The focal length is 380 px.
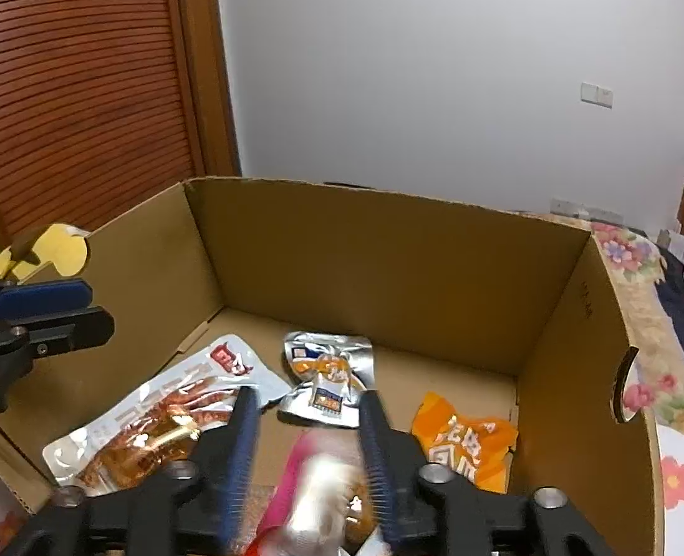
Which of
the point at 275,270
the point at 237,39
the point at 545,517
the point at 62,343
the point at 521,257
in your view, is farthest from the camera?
the point at 237,39

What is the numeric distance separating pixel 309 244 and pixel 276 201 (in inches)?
1.52

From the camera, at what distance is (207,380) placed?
0.248 metres

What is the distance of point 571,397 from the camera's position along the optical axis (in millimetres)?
154

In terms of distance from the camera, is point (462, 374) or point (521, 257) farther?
point (462, 374)

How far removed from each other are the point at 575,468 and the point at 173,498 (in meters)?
0.147

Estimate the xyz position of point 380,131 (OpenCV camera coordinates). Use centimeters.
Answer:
(20.7, -74.7, 186.6)

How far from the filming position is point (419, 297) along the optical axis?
10.24 inches

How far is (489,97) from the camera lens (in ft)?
5.200

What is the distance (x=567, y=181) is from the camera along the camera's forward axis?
1649mm

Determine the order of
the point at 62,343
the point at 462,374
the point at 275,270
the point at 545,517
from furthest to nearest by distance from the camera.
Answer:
the point at 275,270 > the point at 462,374 > the point at 62,343 > the point at 545,517

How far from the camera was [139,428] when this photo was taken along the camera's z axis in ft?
0.668

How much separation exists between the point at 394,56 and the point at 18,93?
5.214ft

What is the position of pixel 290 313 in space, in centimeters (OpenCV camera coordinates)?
(-4.3, 2.9, 31.5)

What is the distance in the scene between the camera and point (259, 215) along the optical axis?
0.278m

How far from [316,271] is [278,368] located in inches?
3.05

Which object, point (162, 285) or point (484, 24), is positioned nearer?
point (162, 285)

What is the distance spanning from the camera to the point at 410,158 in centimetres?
188.9

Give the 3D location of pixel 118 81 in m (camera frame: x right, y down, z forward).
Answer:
(-0.561, -0.522, 0.775)

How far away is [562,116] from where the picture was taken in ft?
4.901

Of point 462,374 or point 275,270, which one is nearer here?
point 462,374

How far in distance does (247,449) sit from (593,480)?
0.396 ft

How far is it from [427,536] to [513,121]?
6.294 feet
